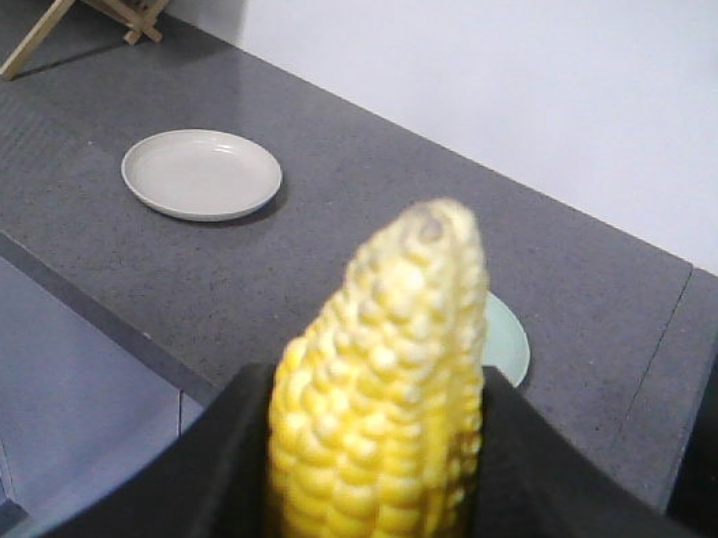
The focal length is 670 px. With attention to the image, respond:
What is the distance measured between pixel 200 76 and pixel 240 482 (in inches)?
44.60

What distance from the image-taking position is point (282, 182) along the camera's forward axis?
93.3cm

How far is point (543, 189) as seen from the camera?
1028 millimetres

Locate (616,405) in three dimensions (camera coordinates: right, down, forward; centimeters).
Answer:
(27.2, 14.4, 71.4)

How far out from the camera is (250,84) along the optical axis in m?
1.14

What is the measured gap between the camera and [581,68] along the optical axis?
0.92 metres

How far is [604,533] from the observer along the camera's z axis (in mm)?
72

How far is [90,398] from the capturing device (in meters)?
0.86

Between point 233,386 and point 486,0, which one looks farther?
point 486,0

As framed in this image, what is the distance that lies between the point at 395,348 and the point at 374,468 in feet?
0.06

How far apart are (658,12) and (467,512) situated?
2.891ft

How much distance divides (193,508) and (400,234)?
4.9 centimetres

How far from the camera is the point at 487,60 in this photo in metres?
0.99

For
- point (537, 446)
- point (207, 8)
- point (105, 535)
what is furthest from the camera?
point (207, 8)

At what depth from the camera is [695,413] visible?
2.372 ft

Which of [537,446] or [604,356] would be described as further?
[604,356]

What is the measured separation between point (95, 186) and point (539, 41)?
0.63 meters

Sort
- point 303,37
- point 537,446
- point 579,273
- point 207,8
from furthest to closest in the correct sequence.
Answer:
point 207,8
point 303,37
point 579,273
point 537,446

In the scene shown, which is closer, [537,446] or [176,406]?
[537,446]

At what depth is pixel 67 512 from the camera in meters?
1.11

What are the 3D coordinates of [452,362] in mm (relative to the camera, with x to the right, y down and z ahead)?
(14, 14, 102)

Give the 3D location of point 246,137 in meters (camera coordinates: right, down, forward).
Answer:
(-0.167, -0.197, 1.009)

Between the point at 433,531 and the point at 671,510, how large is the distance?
24.12 inches
